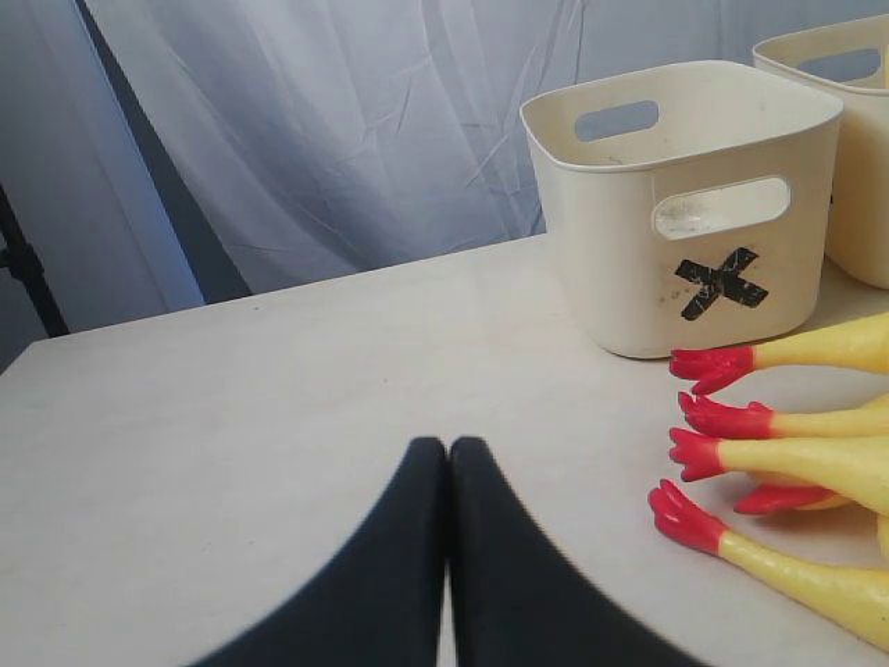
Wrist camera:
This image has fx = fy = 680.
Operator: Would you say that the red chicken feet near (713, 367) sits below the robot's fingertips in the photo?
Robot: No.
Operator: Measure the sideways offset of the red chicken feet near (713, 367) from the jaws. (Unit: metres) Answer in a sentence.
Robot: The lateral move that lines the hand up with the red chicken feet near (713, 367) is 0.130 m to the right.
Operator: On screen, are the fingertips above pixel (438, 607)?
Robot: Yes.
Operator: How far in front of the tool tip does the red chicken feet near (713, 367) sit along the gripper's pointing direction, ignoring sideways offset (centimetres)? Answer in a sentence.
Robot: Projected onto the approach axis, the distance from the fingertips to the red chicken feet near (713, 367) comes to 20.1 cm.
